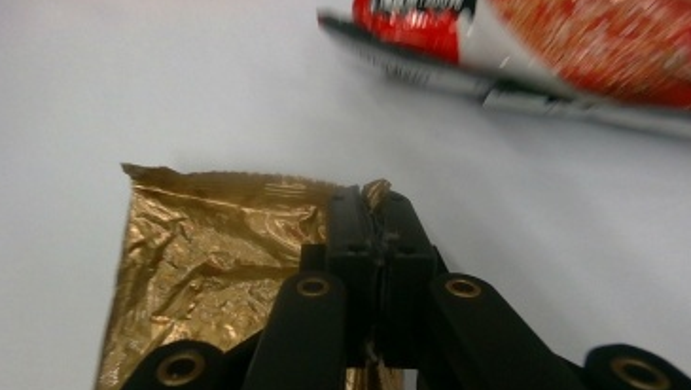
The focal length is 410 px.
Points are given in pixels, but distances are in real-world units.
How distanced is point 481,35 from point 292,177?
7.1cm

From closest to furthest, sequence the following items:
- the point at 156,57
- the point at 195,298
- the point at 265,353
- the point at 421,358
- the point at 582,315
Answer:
the point at 265,353, the point at 421,358, the point at 195,298, the point at 582,315, the point at 156,57

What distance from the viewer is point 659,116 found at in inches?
4.93

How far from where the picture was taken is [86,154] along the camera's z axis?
0.15m

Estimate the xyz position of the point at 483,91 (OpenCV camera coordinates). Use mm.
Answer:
(44, -33, 136)

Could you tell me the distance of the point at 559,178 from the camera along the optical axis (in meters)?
0.15

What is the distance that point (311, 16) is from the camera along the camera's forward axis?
0.17m

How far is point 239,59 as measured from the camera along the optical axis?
165 mm

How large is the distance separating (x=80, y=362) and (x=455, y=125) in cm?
14.8

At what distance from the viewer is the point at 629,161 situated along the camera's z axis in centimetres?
14.9

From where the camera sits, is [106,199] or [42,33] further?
[42,33]

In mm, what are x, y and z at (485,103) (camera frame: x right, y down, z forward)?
(49, -32, 147)

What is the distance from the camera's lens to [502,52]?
12.0 cm

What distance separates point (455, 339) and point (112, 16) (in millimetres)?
190

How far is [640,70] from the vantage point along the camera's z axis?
0.12 m

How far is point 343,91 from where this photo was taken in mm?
160

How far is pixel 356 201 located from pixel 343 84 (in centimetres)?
6.9

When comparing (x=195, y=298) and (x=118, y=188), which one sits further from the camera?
(x=118, y=188)

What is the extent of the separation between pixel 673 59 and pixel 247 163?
13.1cm

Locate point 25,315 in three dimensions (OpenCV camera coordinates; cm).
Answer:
(-10.4, 3.9, 12.6)

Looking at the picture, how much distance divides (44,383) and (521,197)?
0.16 metres

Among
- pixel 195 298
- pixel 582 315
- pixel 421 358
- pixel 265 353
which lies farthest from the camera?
pixel 582 315

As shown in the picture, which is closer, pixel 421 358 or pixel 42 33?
pixel 421 358
